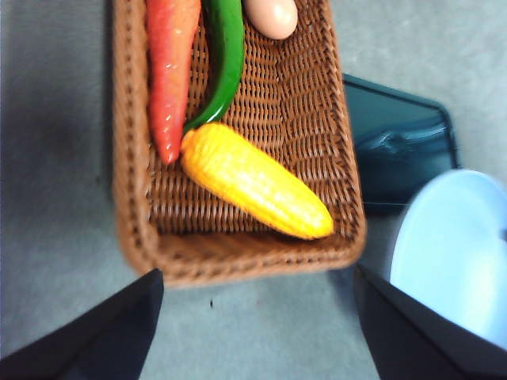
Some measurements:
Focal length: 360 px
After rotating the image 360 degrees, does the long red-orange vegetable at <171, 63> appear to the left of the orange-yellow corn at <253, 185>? yes
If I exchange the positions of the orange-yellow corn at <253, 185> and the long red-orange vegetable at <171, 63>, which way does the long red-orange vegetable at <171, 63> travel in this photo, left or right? right
